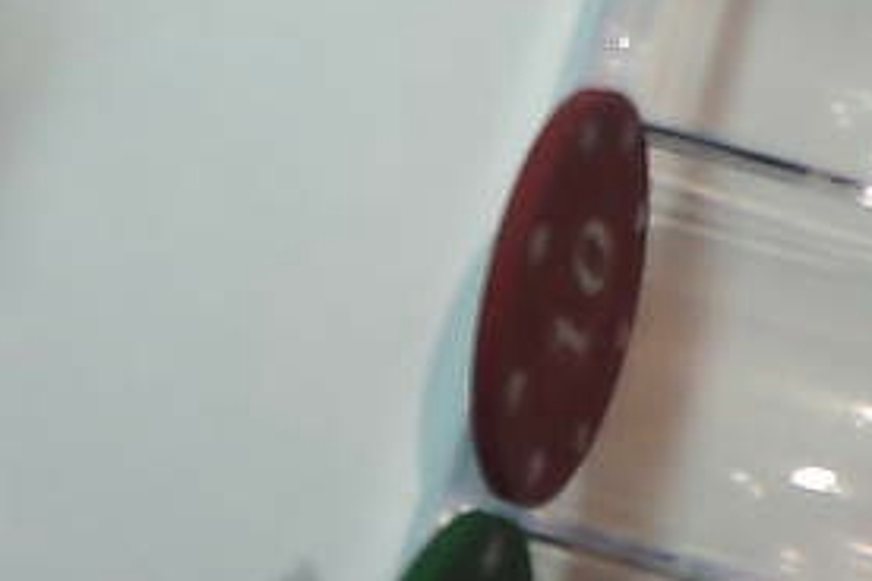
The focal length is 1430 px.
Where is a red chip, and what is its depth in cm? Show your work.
Position in the image: (573, 232)
Edges: (520, 503), (599, 91)
Apparent size = sqrt((599 - 520)^2 + (503 - 91)^2) = 420 px
Real size: about 3.6 cm
Distance from the camera = focal length * real size / apparent size = 1430 * 3.6 / 420 = 12.3 cm
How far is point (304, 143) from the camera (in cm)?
15.8
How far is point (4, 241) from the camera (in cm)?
15.3
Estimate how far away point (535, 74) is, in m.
0.162
